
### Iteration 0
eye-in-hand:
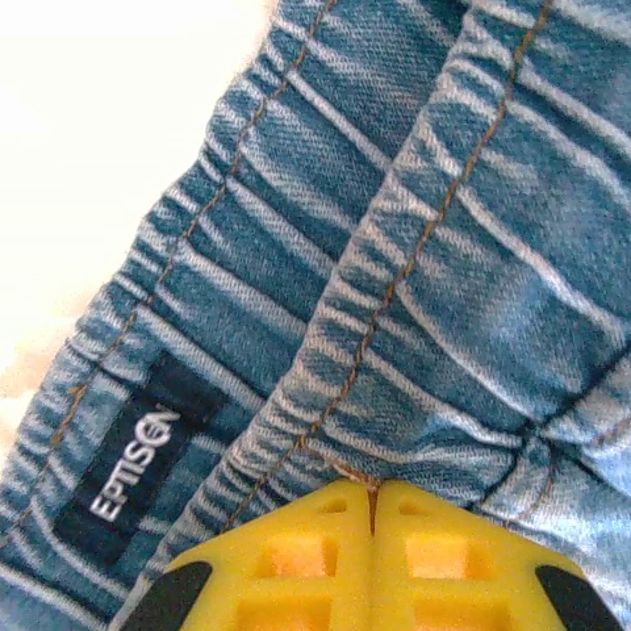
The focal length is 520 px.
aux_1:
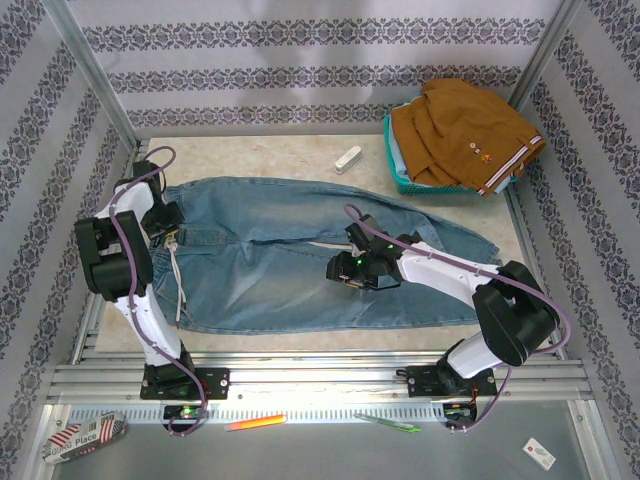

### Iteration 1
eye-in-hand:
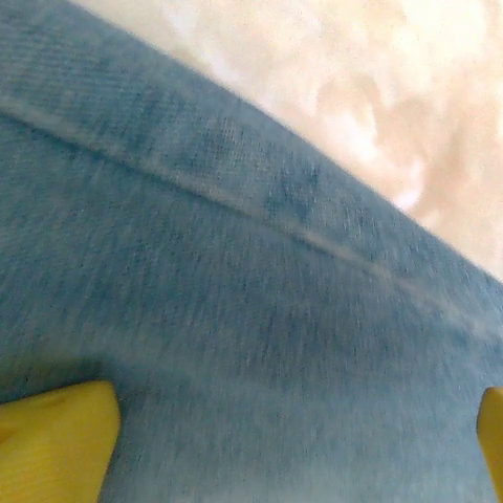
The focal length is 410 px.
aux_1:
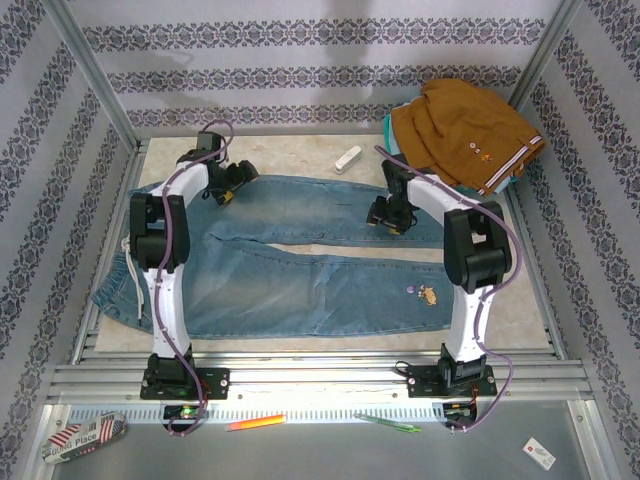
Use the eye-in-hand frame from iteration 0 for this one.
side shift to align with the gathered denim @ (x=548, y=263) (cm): right by 3
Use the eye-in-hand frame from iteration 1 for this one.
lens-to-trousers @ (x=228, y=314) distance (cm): 11
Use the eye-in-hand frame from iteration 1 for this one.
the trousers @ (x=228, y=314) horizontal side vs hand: left
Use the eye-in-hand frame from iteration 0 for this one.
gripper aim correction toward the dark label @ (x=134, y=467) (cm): left by 5 and up by 0
